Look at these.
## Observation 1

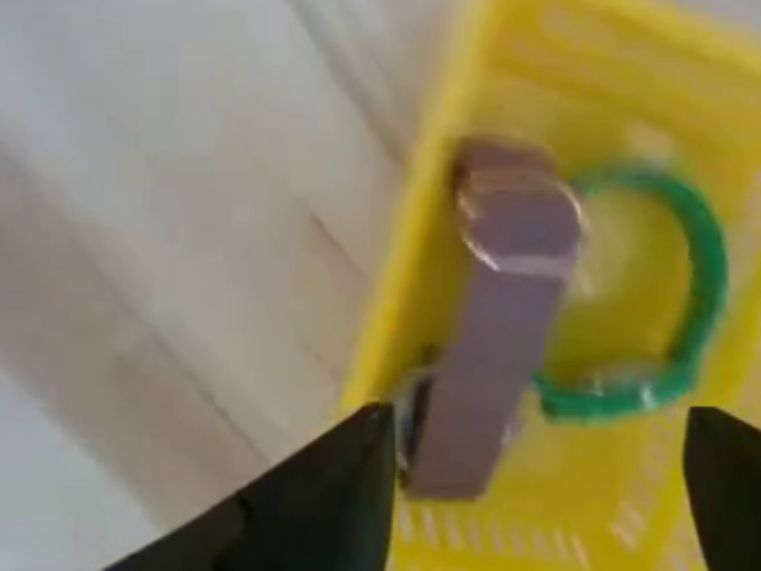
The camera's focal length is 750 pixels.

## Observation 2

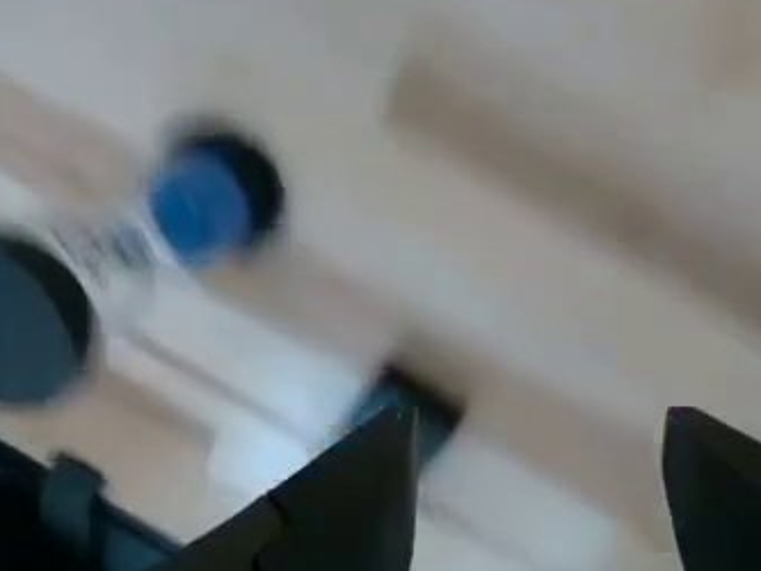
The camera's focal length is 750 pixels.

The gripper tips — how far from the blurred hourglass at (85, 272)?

~120 mm

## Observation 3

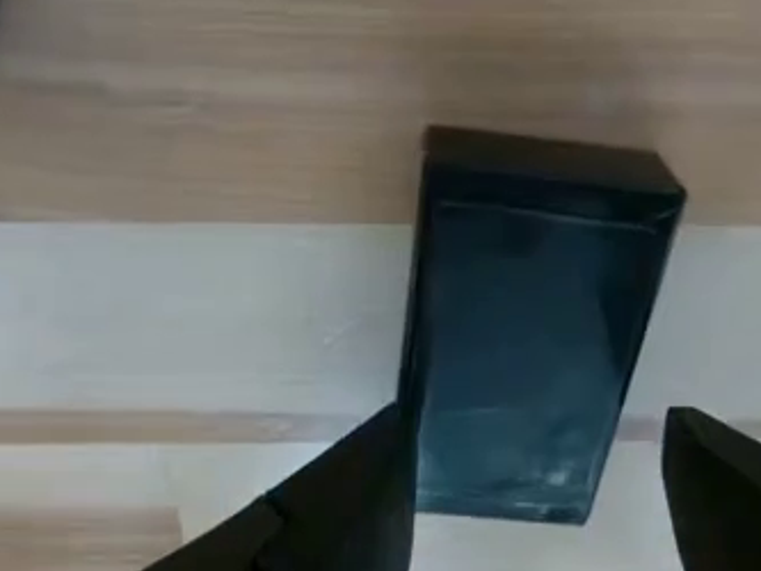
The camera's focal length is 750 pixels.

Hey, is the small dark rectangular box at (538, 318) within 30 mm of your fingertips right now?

yes

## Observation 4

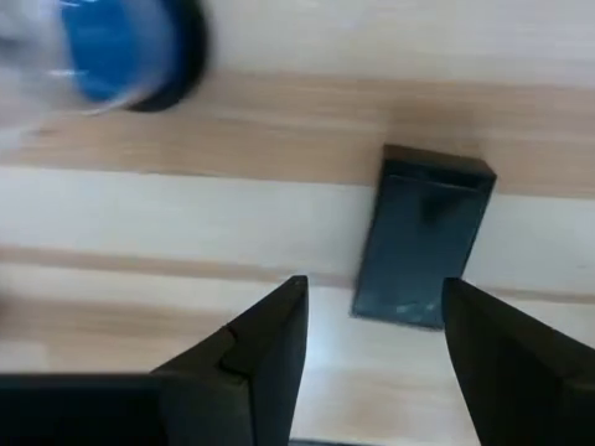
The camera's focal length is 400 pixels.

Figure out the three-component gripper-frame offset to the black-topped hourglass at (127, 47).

left 62 mm, up 62 mm, forward 12 mm

